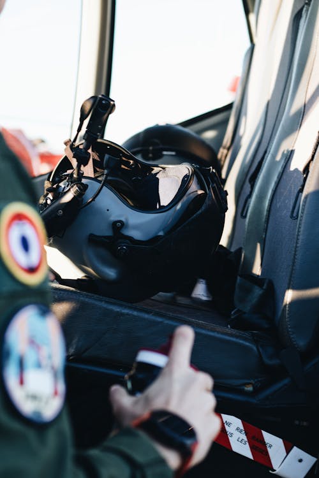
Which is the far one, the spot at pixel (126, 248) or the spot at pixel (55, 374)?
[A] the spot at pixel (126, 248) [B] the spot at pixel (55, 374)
[A]
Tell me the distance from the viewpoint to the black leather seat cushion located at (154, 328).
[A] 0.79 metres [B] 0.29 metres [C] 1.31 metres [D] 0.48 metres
[C]
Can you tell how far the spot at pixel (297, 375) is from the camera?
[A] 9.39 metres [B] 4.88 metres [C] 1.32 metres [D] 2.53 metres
[C]
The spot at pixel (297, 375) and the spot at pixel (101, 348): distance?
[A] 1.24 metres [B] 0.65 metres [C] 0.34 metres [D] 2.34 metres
[C]
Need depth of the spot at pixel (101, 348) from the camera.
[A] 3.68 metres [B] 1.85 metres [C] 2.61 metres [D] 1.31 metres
[D]
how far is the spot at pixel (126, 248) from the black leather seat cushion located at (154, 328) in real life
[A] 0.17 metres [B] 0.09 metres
[A]
